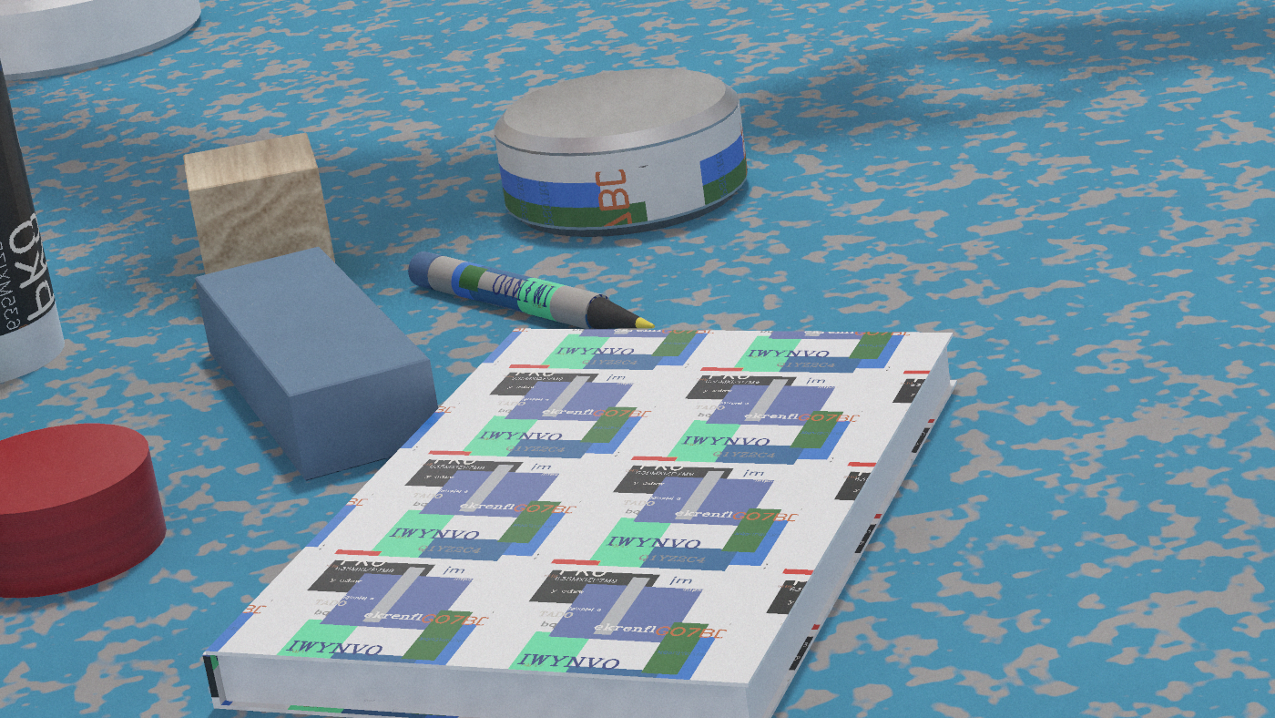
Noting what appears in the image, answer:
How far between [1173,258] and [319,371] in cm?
26.1

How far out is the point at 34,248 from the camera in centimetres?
82.2

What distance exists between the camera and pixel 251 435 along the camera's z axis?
753mm

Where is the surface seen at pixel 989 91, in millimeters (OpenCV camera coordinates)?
(131, -99, 969)

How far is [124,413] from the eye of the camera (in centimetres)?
78.2

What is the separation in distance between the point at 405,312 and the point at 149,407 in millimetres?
92

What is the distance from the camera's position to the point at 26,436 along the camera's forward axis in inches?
27.93

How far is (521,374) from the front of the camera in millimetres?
729

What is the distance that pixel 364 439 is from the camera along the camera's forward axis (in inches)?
28.34

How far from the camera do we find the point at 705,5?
44.86 inches

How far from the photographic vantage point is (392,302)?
84.2 cm

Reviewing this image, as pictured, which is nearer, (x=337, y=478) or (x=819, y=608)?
(x=819, y=608)

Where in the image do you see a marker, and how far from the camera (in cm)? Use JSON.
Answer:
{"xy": [521, 293], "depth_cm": 80.9}

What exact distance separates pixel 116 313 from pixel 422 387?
185mm

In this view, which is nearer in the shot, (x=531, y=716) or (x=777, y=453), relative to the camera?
(x=531, y=716)

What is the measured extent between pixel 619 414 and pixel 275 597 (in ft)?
0.388

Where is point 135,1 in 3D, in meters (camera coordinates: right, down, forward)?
(-0.227, -0.162, 1.178)

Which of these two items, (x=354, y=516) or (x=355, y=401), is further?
(x=355, y=401)
